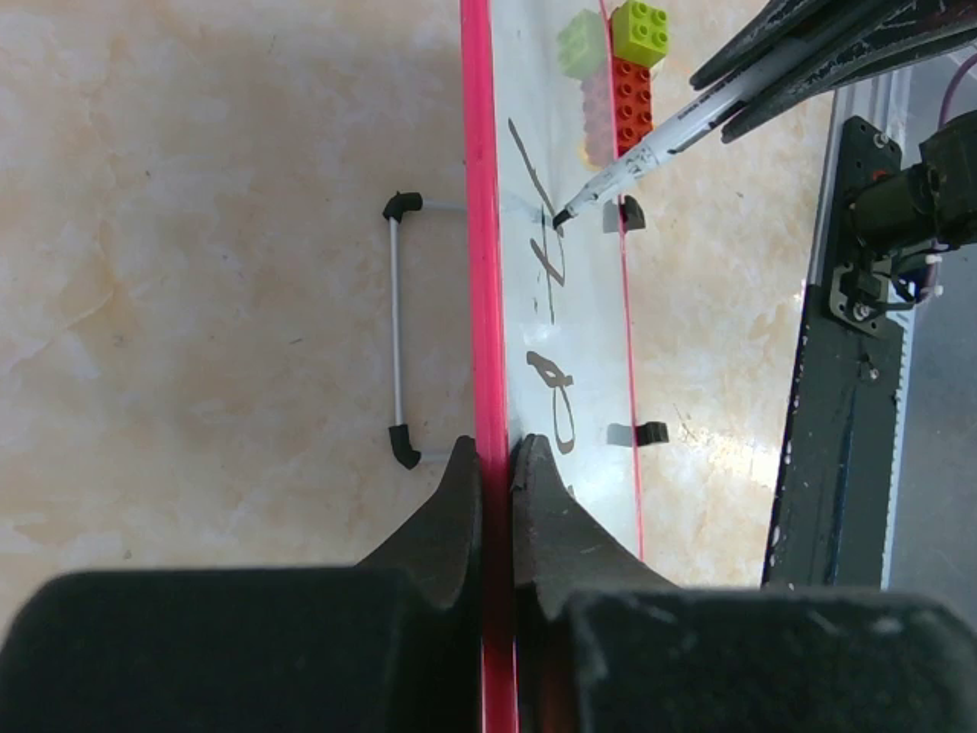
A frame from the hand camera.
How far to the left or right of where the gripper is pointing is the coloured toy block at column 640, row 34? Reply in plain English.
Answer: It's 3.4 inches to the right.
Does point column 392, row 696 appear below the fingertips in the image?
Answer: Yes.
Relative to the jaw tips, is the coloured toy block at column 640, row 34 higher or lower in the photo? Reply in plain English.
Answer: In the photo, the coloured toy block at column 640, row 34 appears higher than the jaw tips.
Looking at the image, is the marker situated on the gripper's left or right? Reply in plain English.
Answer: The answer is right.
